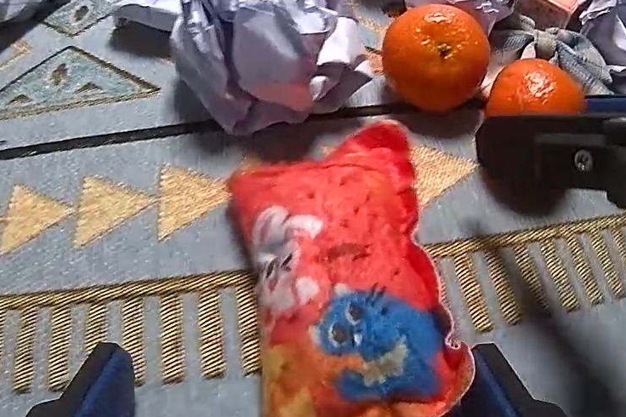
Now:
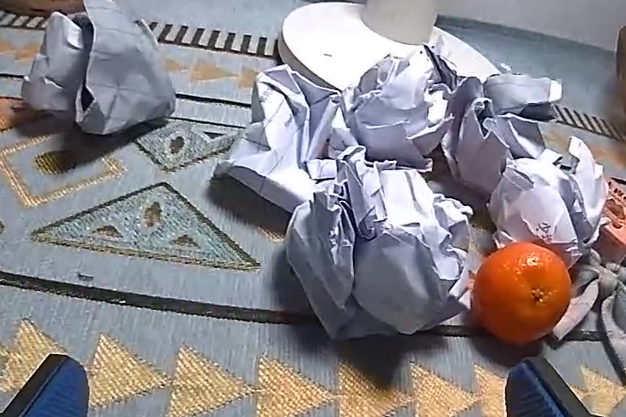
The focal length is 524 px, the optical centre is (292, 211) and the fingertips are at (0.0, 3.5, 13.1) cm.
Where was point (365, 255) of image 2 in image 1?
[234, 38]
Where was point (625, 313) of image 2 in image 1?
[572, 72]
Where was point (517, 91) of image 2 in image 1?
out of view
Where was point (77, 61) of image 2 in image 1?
out of view
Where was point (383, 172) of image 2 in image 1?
out of view
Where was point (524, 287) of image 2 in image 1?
[426, 44]
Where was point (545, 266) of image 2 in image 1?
[448, 20]
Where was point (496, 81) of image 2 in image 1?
out of view
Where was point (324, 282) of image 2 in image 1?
[207, 79]
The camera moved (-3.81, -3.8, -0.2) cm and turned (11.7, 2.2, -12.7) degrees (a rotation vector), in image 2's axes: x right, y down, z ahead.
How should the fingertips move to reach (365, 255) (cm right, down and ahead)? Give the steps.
Same point in image 1: (234, 38)
Lens distortion: small
With the camera's turn undone = (234, 38) rotated by (-11.7, -2.2, 12.7) degrees = (243, 139)
Disparity in x = 243 - 365 = -122 px
Pixels from centre = 243 - 292 = -49 px
Depth = (focal length × move right - pixels from centre × move ahead) / disparity = (524 × (-3.81) - (-49) × (-0.2)) / (-122) = (-1996.44 - 9.8) / (-122) = -2006.24 / (-122) = 16.4 cm
Right of the camera = (x - centre x) × depth / focal length = (365 - 292) × 16.4 / 524 = 2.3 cm
Down from the camera = (y - centre y) × depth / focal length = (255 - 211) × 16.4 / 524 = 1.4 cm
Offset = (right, down, depth) - fingertips = (2.3, 1.4, 16.4) - (0.0, 3.5, 13.1) = (2.3, -2.1, 3.3) cm
Between the fingers? no
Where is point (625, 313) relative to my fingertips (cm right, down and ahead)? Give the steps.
Same point in image 1: (572, 72)
Lens distortion: too large to triangulate
Depth by eye ≈ 20.0 cm
Right of the camera ≈ 15.1 cm
Down from the camera ≈ 4.6 cm
Offset = (right, down, depth) - fingertips = (15.1, 4.6, 20.0) - (0.0, 3.5, 13.1) = (15.1, 1.1, 6.9) cm
Between the fingers? no
